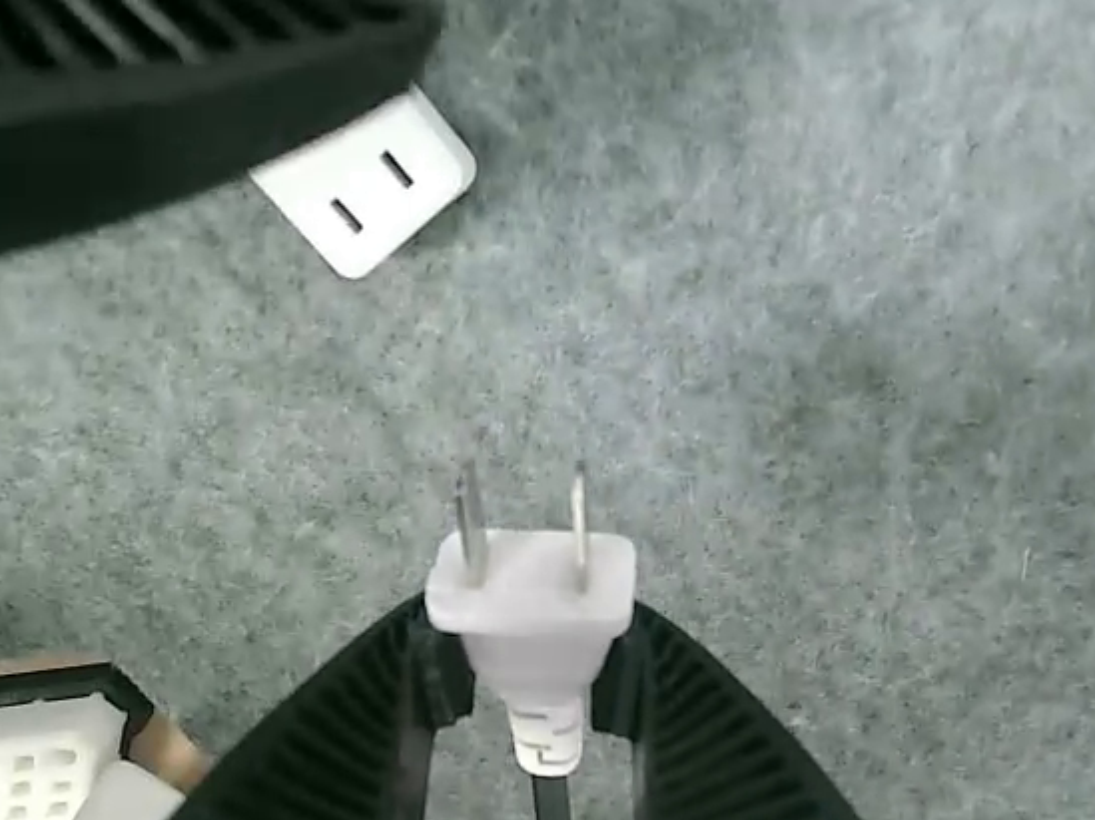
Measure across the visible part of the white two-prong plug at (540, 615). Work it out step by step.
True span ≈ 2.7 cm
Opposite edges: (427, 580), (615, 639)
Span in the image = √((615 − 427)² + (639 − 580)²) = 197 px
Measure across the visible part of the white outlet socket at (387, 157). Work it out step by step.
True span ≈ 3.4 cm
Opposite edges: (299, 231), (440, 113)
Span in the image = √((440 − 299)² + (231 − 113)²) = 184 px
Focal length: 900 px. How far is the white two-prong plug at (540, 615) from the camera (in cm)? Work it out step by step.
Distance = focal length × true span / span in the image = 900 × 2.7 / 197 = 12.3 cm
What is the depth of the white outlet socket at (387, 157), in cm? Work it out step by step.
Distance = focal length × true span / span in the image = 900 × 3.4 / 184 = 16.6 cm
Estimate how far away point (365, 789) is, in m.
0.093
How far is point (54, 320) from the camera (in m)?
0.191
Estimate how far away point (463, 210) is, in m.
0.179
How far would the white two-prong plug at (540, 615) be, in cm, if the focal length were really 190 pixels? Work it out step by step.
Distance = focal length × true span / span in the image = 190 × 2.7 / 197 = 2.6 cm
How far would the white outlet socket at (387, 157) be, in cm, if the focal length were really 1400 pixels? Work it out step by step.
Distance = focal length × true span / span in the image = 1400 × 3.4 / 184 = 25.9 cm
